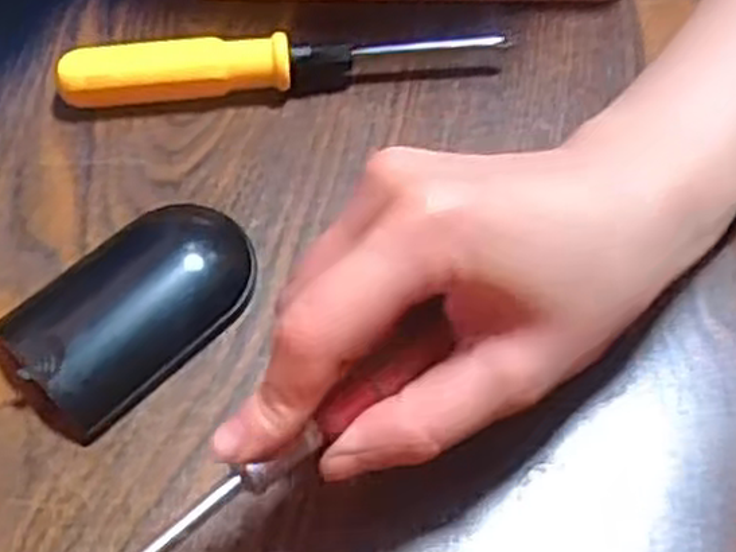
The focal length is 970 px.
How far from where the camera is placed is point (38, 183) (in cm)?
32.8

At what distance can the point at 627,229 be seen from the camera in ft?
0.797

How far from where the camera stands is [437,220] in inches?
8.49

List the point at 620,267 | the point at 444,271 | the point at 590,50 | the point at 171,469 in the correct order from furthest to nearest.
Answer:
the point at 590,50 → the point at 171,469 → the point at 620,267 → the point at 444,271

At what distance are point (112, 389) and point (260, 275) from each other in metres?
0.059

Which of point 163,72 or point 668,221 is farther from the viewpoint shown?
point 163,72

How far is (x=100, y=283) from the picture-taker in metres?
0.301

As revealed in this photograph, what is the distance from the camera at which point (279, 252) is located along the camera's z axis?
32.0cm

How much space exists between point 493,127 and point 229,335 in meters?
0.122

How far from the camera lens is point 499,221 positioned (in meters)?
0.222

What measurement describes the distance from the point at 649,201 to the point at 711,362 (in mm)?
81

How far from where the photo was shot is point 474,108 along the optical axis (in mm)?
350

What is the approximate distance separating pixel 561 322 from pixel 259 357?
10.5 centimetres

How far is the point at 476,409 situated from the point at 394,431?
2.0 centimetres

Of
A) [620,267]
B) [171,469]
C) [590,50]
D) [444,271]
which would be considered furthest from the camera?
[590,50]

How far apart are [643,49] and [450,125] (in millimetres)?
85

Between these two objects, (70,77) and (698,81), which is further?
(70,77)

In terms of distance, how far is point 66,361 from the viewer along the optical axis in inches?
11.20

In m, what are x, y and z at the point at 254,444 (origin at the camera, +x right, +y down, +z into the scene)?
(-0.026, 0.039, 0.228)

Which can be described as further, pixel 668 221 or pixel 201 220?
pixel 201 220

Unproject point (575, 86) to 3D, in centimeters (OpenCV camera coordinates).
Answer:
(7.6, -7.0, 35.7)

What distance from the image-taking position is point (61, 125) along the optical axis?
340 millimetres

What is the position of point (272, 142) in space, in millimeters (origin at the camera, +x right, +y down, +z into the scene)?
(-34, -48, 341)
